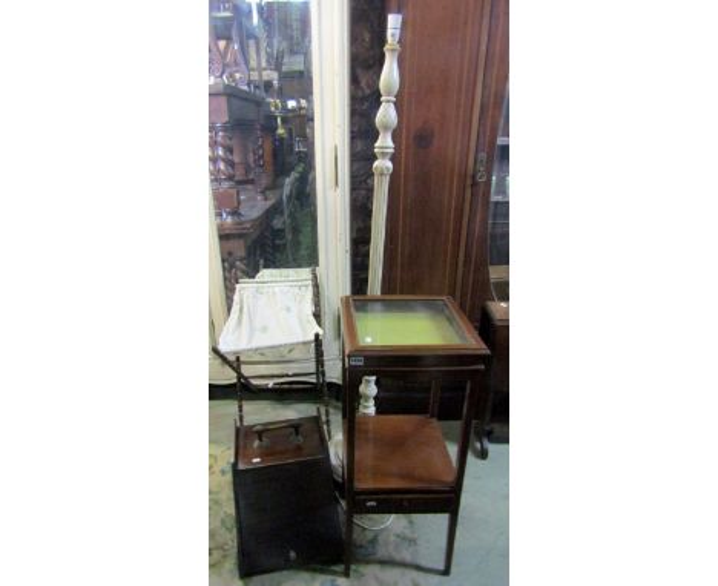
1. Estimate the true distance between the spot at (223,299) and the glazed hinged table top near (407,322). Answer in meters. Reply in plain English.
Straight-line distance, the spot at (223,299) to the glazed hinged table top near (407,322): 1.07 m.
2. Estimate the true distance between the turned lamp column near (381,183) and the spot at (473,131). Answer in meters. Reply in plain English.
Straight-line distance, the turned lamp column near (381,183) to the spot at (473,131): 0.44 m.
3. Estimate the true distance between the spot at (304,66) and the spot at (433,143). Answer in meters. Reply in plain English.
Straight-line distance, the spot at (304,66) to the spot at (433,143): 0.57 m.
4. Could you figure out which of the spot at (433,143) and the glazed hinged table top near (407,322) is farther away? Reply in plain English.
Seen from the camera, of the spot at (433,143) and the glazed hinged table top near (407,322) the further one is the spot at (433,143).
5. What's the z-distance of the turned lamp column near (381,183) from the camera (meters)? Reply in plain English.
The distance from the camera to the turned lamp column near (381,183) is 1.77 m.
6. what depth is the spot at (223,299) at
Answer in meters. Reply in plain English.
The camera sees the spot at (223,299) at a depth of 2.37 m.
